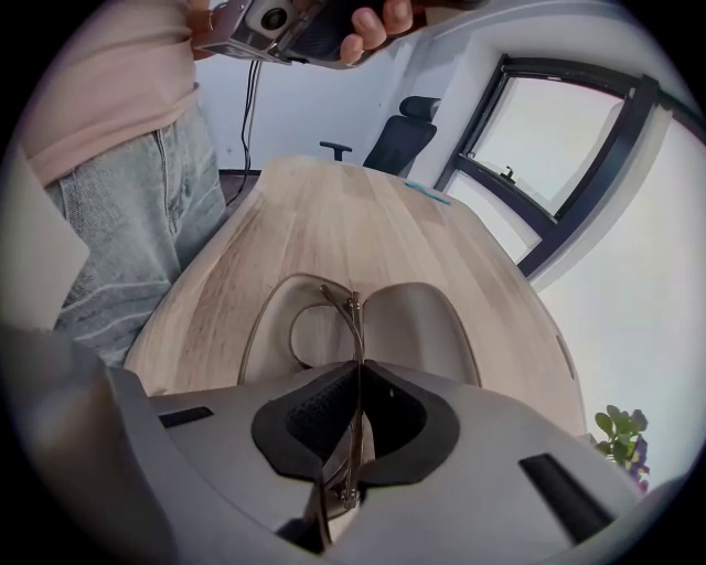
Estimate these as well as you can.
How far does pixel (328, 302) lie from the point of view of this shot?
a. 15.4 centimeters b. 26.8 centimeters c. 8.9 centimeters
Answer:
a
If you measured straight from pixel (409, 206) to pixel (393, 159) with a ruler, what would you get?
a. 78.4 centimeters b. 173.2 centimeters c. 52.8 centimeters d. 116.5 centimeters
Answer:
a
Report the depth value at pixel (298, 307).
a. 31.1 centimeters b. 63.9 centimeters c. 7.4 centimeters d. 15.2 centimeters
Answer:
d
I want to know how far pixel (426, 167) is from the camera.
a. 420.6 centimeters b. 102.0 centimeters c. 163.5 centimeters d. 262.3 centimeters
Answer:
b
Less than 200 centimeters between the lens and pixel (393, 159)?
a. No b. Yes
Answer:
b
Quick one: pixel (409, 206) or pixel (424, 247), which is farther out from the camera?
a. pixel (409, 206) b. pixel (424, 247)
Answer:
a
